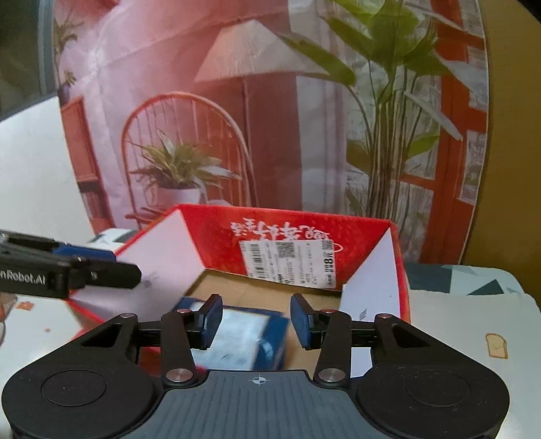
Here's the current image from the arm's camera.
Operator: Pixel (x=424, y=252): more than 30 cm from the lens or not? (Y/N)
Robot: Y
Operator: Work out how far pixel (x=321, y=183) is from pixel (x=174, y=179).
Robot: about 37.4 cm
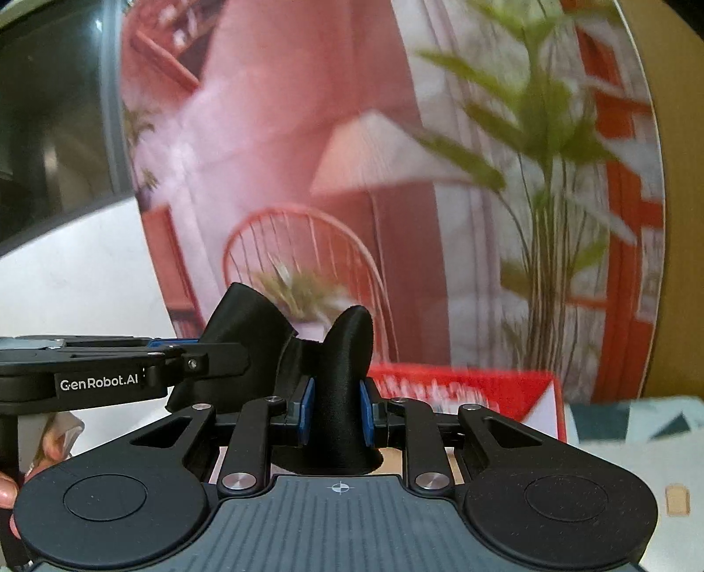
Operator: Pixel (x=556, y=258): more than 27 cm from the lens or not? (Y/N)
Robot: Y
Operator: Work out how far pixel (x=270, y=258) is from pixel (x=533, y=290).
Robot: about 50.7 cm
